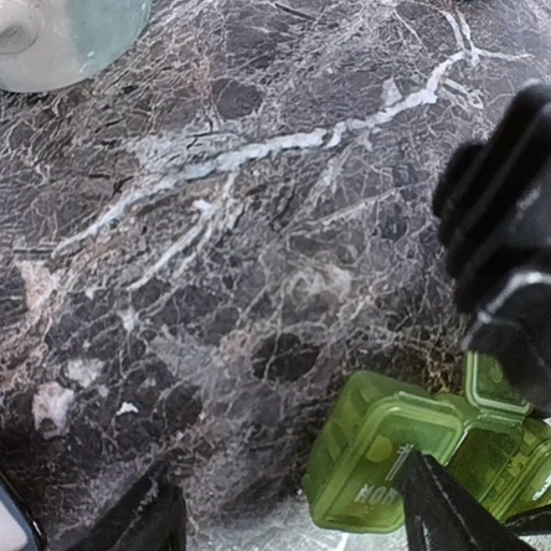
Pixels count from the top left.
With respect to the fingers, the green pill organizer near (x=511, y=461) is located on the right.
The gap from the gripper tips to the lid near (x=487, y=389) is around 5.8 cm.
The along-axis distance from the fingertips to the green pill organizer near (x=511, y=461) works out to 0.8 cm.
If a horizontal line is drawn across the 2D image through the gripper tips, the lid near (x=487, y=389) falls above it.
